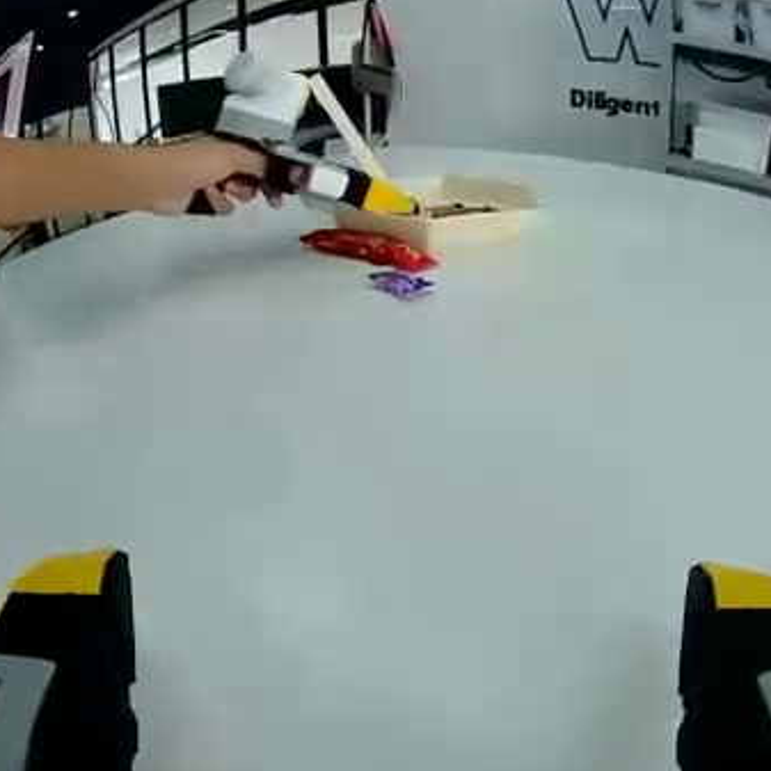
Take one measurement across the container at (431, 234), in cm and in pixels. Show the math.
True size ≈ 17.3 cm
Edge pixels: (335, 216), (529, 216)
Size in the image = 529 - 335 = 194 px
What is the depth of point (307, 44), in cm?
331.8
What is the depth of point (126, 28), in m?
3.74
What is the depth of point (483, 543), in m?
0.15
